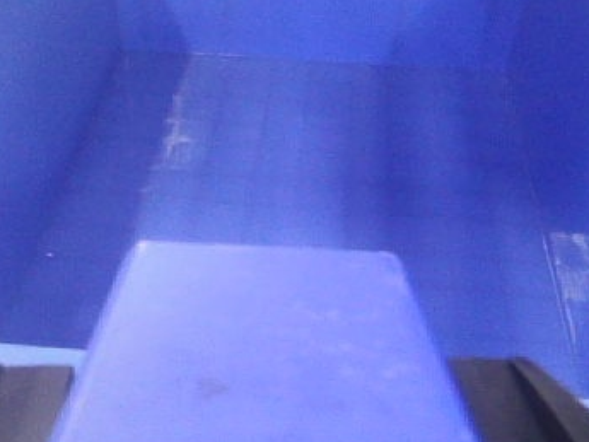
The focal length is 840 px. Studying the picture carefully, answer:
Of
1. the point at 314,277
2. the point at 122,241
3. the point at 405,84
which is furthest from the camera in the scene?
the point at 405,84

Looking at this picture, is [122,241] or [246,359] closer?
[246,359]

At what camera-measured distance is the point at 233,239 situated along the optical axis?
51.6cm

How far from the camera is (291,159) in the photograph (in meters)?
0.581

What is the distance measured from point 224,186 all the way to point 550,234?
20.7 cm

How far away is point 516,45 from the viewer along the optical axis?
64.9 cm

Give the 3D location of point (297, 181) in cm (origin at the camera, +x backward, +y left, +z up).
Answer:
(-56.2, -0.2, 2.6)

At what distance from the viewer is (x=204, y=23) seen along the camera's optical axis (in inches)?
25.94

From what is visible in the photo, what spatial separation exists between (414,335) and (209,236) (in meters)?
0.432

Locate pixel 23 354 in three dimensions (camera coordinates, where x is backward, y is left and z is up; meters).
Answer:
(-0.245, 0.079, -0.039)

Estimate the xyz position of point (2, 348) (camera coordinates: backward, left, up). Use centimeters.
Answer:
(-24.7, 8.6, -3.8)

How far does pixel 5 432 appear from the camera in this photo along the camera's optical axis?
8.8 centimetres

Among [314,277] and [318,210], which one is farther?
[318,210]

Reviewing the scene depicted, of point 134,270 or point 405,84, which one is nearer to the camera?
point 134,270

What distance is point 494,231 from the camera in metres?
0.533

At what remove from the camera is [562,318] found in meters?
0.476

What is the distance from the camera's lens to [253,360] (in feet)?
0.277

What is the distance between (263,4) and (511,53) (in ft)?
0.639

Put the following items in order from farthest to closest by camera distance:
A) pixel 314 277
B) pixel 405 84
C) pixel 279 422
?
1. pixel 405 84
2. pixel 314 277
3. pixel 279 422

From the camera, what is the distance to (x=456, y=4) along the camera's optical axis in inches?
25.30

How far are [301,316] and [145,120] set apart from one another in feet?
1.748

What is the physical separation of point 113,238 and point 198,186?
0.072 meters

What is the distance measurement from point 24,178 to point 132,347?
419 mm
